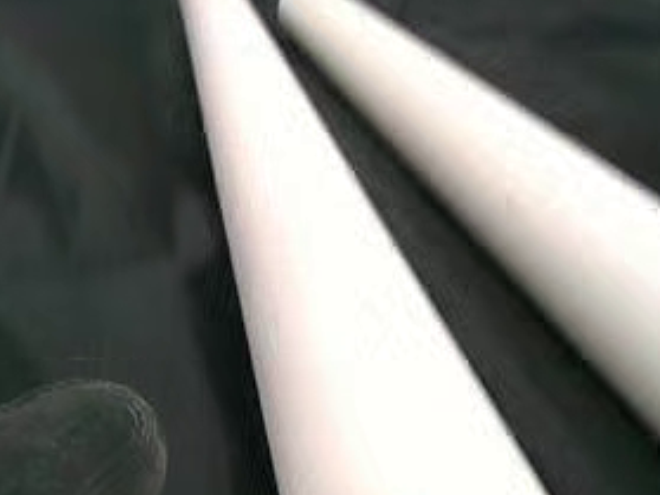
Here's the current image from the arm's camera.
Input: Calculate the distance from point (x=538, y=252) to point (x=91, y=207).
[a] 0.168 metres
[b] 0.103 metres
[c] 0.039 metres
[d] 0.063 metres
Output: b
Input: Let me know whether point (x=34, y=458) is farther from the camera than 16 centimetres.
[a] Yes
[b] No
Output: b
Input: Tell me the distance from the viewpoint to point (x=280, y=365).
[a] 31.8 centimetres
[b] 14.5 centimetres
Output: b
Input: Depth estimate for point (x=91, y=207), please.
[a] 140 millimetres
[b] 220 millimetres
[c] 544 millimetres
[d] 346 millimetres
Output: b
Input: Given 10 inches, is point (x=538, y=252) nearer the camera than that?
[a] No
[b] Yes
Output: b
